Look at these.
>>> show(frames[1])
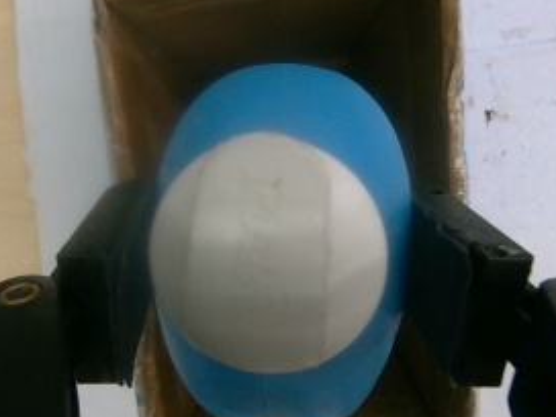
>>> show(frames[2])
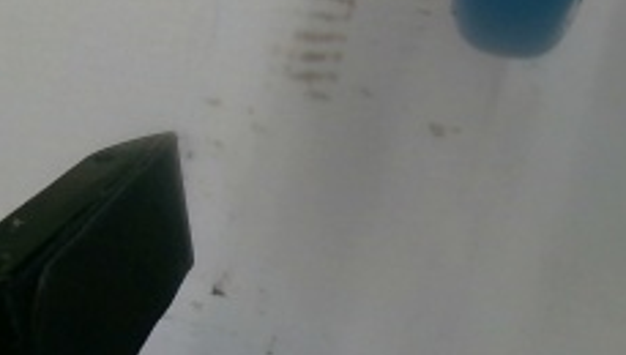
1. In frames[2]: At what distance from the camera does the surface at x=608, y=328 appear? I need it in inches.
approximately 10.8 in
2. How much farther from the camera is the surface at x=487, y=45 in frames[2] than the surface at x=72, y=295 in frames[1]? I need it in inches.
5.8 in
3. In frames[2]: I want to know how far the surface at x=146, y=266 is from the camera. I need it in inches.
approximately 3.5 in
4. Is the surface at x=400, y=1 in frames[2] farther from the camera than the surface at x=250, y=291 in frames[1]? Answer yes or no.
yes
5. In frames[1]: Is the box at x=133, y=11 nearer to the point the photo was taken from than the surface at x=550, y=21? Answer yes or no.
yes
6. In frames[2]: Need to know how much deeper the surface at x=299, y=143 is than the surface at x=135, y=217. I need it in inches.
approximately 9.5 in
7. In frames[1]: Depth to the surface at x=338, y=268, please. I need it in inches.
approximately 3.0 in
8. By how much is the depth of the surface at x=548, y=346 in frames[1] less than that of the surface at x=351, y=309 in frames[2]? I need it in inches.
9.5 in
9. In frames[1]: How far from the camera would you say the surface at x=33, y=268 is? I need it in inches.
approximately 12.5 in
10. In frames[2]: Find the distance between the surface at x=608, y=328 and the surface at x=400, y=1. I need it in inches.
approximately 7.9 in
